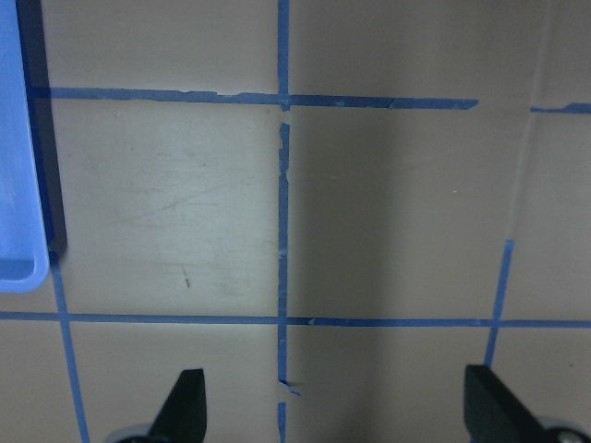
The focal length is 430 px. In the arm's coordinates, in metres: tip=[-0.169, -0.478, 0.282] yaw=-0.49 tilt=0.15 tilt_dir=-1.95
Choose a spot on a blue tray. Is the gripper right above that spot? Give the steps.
Blue tray: at (23, 245)
Going straight down, the gripper lands at: (306, 205)
Gap right in the picture ≈ -0.294 m
Gap up in the picture ≈ -0.035 m
Picture right, in the arm's axes = (cos(yaw), sin(yaw)) = (cos(-0.49), sin(-0.49)) = (0.882, -0.471)
Picture up, in the arm's axes = (-sin(yaw), cos(yaw)) = (0.471, 0.882)
Move = gap right * picture right + gap up * picture up = -0.294 * (0.882, -0.471) + (-0.035) * (0.471, 0.882) = (-0.276, 0.108) m
Goal = tip + move = (-0.169, -0.478) + (-0.276, 0.108) = (-0.445, -0.370) m
Distance to move = sqrt((-0.276)^2 + 0.108^2) = 0.296 m
Lined up (within 0.02 m)? 0.296 >= 0.02, so no
